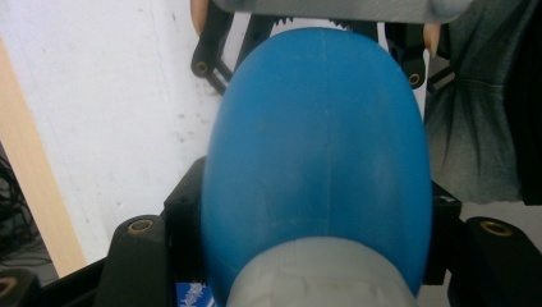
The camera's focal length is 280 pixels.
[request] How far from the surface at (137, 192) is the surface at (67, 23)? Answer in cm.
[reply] around 22.6cm
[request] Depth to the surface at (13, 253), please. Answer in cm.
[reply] around 120.1cm
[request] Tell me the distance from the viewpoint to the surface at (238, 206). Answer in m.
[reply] around 0.069m
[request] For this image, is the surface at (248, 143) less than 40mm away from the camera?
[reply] no
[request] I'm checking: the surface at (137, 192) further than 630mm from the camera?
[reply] no
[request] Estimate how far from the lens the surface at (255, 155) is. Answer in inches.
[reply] around 2.8in
